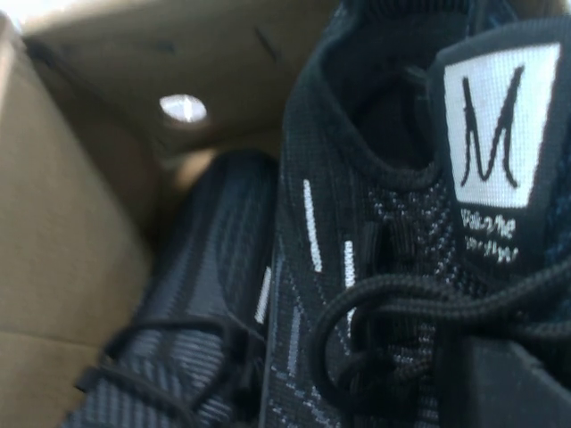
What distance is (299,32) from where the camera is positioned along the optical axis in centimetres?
22.9

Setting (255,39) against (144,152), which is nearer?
(255,39)

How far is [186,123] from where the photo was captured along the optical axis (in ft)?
0.95

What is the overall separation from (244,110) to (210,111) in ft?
0.06

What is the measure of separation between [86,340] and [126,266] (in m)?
0.05

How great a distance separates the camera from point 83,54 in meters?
0.23

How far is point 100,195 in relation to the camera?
266 millimetres

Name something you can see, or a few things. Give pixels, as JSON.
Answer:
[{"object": "shoe", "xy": [401, 267]}]

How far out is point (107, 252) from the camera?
0.871 ft

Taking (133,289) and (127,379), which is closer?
(127,379)

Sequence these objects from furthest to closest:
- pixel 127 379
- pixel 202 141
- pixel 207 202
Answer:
pixel 202 141
pixel 207 202
pixel 127 379

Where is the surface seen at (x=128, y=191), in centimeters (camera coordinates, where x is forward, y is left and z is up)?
(28.6, 8.1, 1.8)

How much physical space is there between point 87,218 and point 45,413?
0.288ft

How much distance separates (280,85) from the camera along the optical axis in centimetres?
26.4

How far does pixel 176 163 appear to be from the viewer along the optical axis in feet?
1.05

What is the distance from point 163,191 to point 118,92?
0.232 feet

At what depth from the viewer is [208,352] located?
21.3cm

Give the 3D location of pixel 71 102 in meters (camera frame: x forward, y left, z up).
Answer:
(0.252, 0.097, 0.057)
